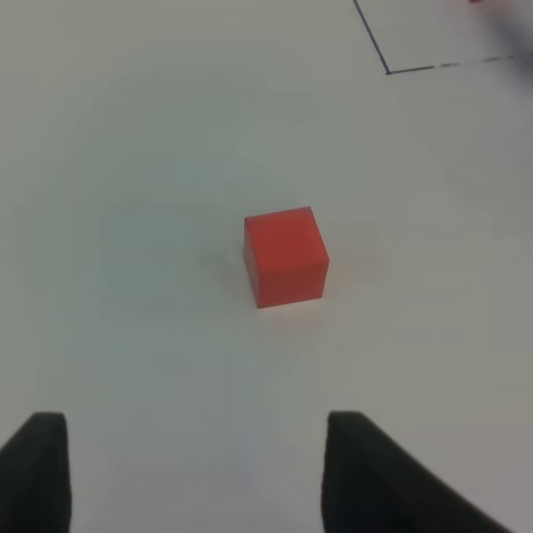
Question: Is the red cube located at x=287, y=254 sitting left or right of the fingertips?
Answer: Right

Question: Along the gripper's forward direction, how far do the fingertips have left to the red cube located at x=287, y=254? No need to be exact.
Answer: 23 cm

